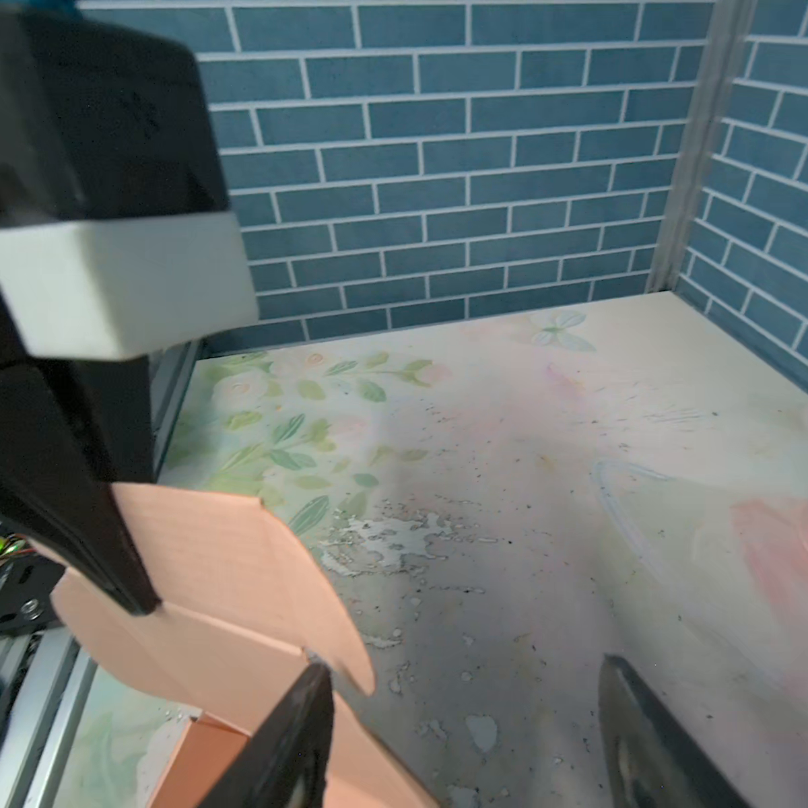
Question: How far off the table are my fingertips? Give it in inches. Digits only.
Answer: 8.8

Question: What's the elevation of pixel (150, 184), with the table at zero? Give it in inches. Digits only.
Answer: 12.0

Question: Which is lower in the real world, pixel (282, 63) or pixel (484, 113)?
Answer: pixel (484, 113)

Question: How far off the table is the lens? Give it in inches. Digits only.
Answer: 12.7

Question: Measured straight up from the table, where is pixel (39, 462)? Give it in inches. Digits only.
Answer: 9.5

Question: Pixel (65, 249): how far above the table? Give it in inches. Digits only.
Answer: 11.8

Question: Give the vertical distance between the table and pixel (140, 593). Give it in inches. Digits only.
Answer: 7.7

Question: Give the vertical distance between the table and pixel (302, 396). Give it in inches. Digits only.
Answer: 0.0

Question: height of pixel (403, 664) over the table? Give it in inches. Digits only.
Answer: 0.0

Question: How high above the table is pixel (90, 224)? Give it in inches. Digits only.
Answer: 11.9

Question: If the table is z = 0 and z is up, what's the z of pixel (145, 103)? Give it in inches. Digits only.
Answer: 12.3

